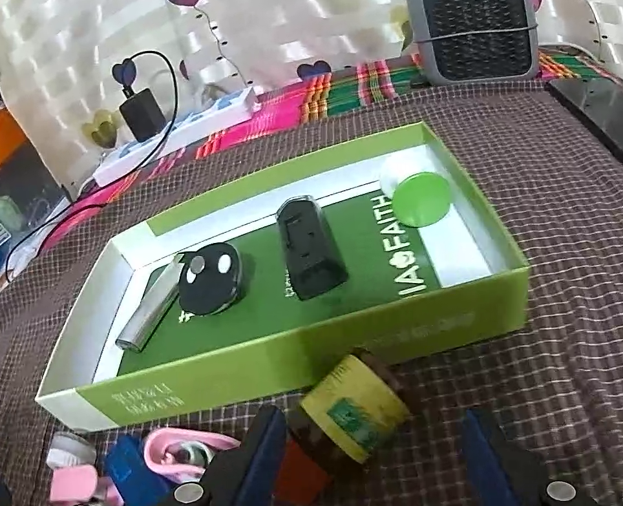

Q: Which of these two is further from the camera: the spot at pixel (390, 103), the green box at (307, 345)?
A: spot at pixel (390, 103)
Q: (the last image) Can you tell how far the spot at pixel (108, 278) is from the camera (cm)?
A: 26.3
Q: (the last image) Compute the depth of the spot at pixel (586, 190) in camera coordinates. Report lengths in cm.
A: 19.9
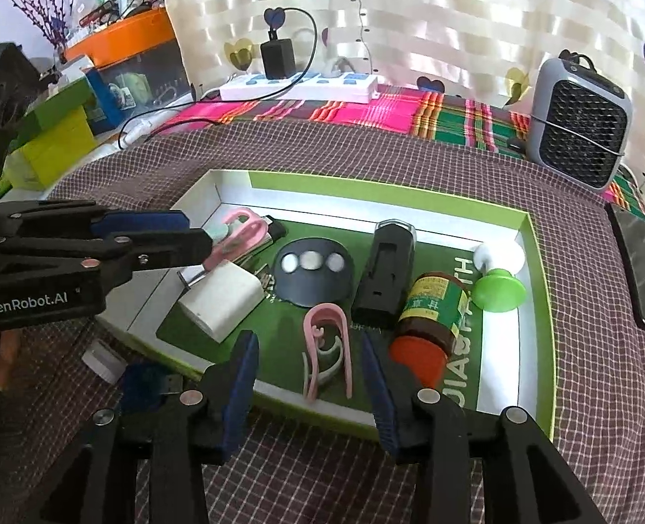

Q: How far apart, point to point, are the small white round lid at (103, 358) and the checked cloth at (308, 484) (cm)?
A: 13.0
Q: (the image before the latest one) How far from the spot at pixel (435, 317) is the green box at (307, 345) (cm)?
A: 4.8
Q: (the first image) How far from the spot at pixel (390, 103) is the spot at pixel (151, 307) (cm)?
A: 28.0
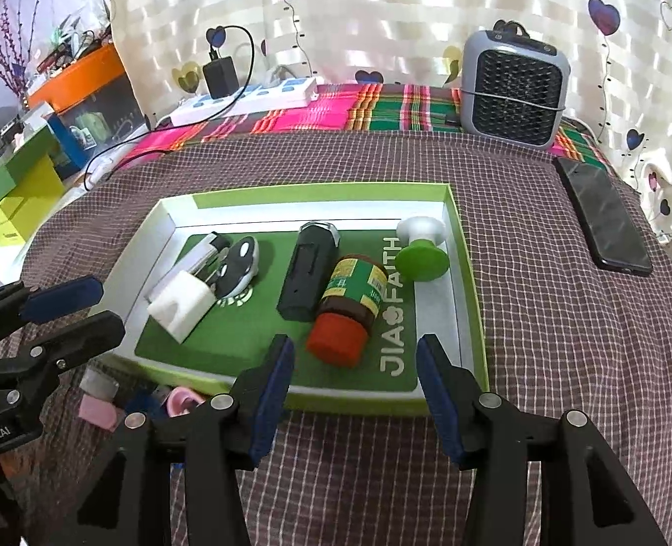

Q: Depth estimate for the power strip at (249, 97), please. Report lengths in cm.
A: 39.7
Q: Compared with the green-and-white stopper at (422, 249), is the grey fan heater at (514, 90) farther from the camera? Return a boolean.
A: True
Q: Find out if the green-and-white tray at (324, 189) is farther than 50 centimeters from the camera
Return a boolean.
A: False
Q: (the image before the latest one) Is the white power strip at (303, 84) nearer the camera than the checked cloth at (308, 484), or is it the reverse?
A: checked cloth
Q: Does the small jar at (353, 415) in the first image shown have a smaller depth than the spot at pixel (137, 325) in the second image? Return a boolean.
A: True
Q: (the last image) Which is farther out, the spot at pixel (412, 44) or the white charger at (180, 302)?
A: spot at pixel (412, 44)
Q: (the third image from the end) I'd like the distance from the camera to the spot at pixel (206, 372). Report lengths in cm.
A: 14.9
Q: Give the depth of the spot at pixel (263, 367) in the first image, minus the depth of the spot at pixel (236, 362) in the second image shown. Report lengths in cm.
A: 5.7
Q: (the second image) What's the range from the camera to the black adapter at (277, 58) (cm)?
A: 38.5
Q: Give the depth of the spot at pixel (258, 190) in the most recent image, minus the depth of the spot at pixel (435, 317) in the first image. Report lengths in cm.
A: 8.2
